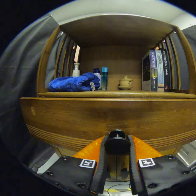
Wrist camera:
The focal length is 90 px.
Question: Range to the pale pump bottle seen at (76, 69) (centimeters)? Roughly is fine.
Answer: approx. 53 cm

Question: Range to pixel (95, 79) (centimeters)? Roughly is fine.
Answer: approx. 40 cm

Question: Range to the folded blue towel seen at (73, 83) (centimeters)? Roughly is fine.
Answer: approx. 28 cm

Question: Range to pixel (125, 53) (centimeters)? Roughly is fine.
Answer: approx. 55 cm

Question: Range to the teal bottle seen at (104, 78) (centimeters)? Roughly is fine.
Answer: approx. 52 cm

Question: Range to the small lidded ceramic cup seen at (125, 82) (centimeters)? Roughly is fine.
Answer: approx. 49 cm

